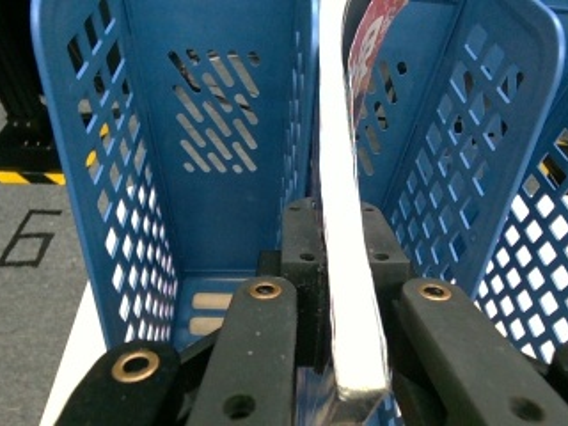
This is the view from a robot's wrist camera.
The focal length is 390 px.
Hey, which is nearer the camera, pixel column 439, row 89 or pixel column 91, row 89?
(a) pixel column 91, row 89 (b) pixel column 439, row 89
Answer: a
Who's farther from the camera here, pixel column 402, row 107 or pixel column 125, row 110?
(a) pixel column 125, row 110 (b) pixel column 402, row 107
Answer: b
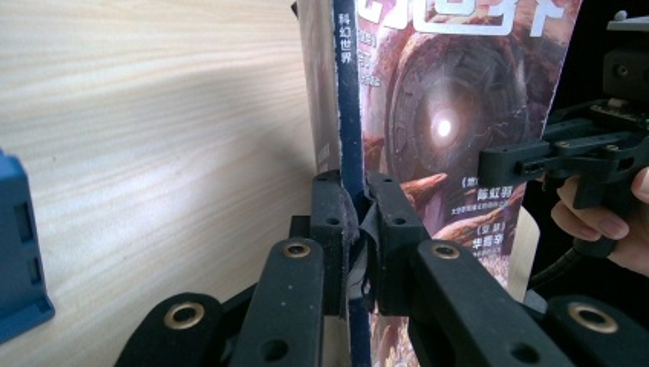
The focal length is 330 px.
Hey, which is nearer the camera, pixel column 547, row 149 or pixel column 222, row 90?
(a) pixel column 222, row 90 (b) pixel column 547, row 149
Answer: b
Who's farther from the camera here, pixel column 414, row 272 or pixel column 417, row 129?
(a) pixel column 414, row 272 (b) pixel column 417, row 129
Answer: b
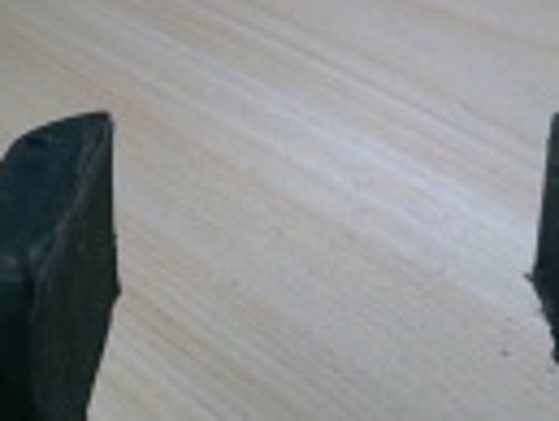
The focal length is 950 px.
Hey, which is nearer the camera, pixel column 249, row 84 or pixel column 526, row 314?
(a) pixel column 526, row 314 (b) pixel column 249, row 84
Answer: a
Who's farther from the camera here, pixel column 197, row 80 or pixel column 483, row 340?
(a) pixel column 197, row 80 (b) pixel column 483, row 340
Answer: a
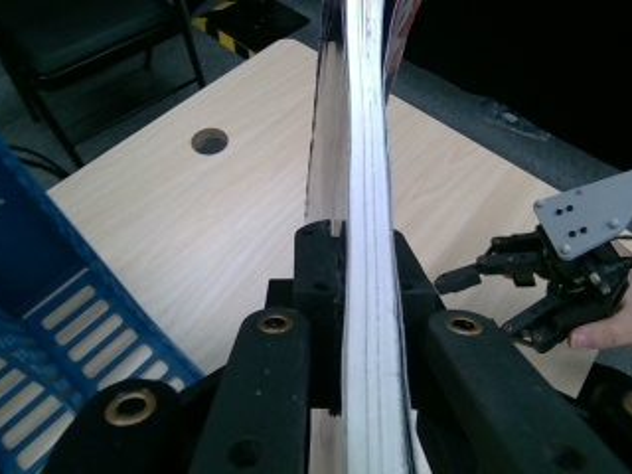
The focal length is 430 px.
Hey, which is nearer the camera, pixel column 111, row 216 or pixel column 16, row 267?
(a) pixel column 111, row 216 (b) pixel column 16, row 267
Answer: b
Who's farther from the camera here, pixel column 467, row 263 or pixel column 370, row 176?
(a) pixel column 370, row 176 (b) pixel column 467, row 263
Answer: b
